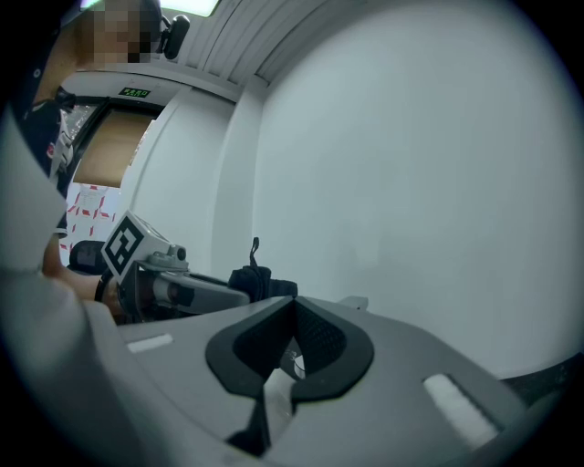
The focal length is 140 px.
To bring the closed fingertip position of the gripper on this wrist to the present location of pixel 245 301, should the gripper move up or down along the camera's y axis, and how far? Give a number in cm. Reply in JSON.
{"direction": "down", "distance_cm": 2.4}

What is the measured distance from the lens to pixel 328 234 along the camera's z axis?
350mm

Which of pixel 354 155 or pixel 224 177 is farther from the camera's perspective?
pixel 224 177

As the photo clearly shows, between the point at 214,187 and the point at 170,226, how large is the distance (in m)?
0.366

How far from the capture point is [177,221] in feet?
2.222

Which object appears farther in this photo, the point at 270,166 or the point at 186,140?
the point at 186,140

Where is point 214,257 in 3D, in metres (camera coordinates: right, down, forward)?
(-0.335, 0.118, 0.539)

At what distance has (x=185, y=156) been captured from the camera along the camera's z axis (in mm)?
754

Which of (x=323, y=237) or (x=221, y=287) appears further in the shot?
(x=323, y=237)

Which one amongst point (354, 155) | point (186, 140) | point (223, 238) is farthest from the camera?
point (186, 140)

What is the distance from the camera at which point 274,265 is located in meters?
0.503

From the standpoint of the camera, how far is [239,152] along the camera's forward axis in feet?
2.347

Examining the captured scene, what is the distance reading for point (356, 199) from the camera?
0.301m

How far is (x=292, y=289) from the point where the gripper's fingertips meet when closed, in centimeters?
8.1

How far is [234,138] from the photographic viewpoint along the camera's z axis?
71.1 cm

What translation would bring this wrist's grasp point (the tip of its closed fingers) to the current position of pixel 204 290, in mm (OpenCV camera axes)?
(-81, 7, 11)

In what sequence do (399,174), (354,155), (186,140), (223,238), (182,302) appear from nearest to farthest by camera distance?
(182,302) → (399,174) → (354,155) → (223,238) → (186,140)

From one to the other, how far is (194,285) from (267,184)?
0.571 metres

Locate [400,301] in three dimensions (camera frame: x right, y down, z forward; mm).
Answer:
(196, 131, 199)

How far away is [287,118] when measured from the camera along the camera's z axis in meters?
0.590

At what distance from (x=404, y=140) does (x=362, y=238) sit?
0.778 feet

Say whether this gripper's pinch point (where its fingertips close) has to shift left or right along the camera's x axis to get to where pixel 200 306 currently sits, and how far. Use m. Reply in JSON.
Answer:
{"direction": "left", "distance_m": 0.085}

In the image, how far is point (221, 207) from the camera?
1.972 feet

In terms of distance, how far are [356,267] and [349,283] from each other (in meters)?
0.040

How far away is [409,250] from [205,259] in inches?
29.41

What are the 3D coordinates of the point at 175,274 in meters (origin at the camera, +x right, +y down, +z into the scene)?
(-0.133, 0.050, 0.125)

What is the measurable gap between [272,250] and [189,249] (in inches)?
21.80
